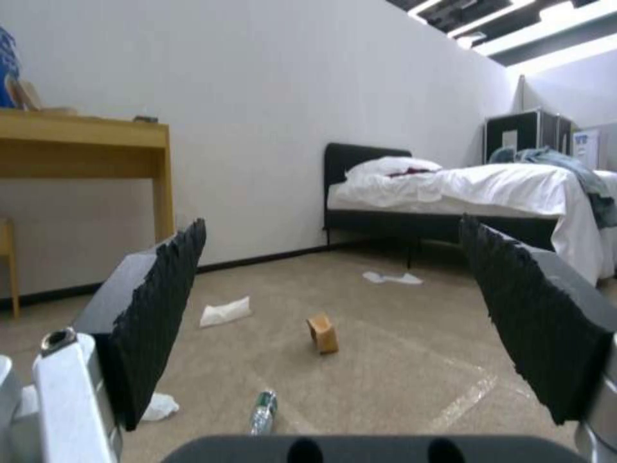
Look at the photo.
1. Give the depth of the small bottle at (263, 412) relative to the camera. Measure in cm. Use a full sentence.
The small bottle at (263, 412) has a depth from the camera of 80.3 centimeters.
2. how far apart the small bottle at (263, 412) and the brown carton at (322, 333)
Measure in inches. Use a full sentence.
A straight line from the small bottle at (263, 412) to the brown carton at (322, 333) would be 15.9 inches long.
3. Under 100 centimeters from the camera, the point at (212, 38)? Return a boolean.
False
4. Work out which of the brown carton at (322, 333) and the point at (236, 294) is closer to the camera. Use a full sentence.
In the depth comparison of the brown carton at (322, 333) and the point at (236, 294), the closer one is the brown carton at (322, 333).
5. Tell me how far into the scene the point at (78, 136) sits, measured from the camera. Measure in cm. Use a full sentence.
Along the camera's viewing axis, the point at (78, 136) is 162.0 centimeters out.
